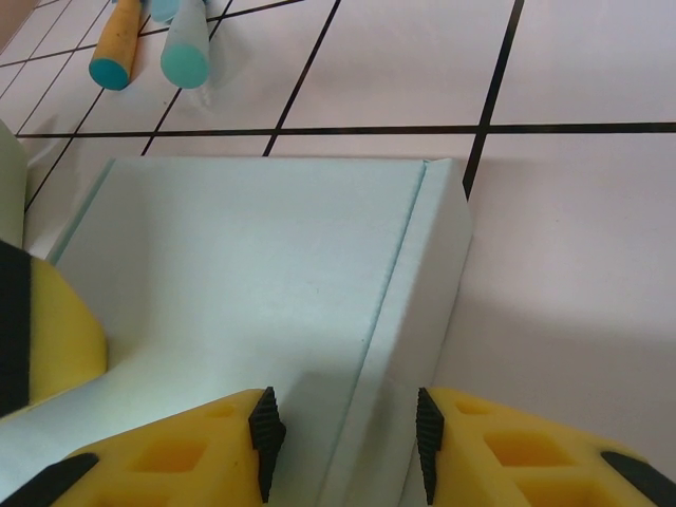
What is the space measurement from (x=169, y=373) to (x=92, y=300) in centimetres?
5.1

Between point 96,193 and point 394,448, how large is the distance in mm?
152

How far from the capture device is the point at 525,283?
0.124 m

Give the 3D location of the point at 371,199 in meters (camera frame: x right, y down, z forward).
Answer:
(0.009, -0.016, 0.110)

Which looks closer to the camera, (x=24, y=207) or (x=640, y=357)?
(x=640, y=357)

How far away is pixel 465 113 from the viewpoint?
16.0cm

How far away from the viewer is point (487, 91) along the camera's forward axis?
160 mm

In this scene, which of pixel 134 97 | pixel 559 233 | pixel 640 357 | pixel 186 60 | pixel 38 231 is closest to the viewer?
pixel 640 357

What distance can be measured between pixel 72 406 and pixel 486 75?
0.609 feet

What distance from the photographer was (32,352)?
3.62 inches

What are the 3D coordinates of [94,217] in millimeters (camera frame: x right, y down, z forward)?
(-96, -16, 164)

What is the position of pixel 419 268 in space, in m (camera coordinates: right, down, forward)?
(0.019, 0.003, 0.098)

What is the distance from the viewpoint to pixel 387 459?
3.92 inches

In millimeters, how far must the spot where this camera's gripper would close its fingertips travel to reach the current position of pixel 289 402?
13

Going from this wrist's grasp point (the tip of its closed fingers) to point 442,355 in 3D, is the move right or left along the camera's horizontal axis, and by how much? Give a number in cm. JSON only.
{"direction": "right", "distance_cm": 2.9}

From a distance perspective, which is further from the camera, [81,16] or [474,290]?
[81,16]

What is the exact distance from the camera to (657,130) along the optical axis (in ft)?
0.412

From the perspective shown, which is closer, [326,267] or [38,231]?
[326,267]

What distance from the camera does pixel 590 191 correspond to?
0.127 m

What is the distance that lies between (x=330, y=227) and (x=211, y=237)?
0.136 ft

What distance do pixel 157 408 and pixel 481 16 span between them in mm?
194

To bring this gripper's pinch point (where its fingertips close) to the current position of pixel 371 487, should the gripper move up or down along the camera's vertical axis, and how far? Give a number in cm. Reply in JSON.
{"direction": "down", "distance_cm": 1.8}

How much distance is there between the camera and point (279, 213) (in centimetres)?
12.2

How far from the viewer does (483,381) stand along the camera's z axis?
11.7 centimetres

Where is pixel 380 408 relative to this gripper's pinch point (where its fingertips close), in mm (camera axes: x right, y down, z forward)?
(7, -1, -1)

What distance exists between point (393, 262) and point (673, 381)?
73 millimetres

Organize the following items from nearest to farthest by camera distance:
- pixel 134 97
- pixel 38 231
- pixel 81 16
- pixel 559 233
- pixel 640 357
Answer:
pixel 640 357
pixel 559 233
pixel 38 231
pixel 134 97
pixel 81 16
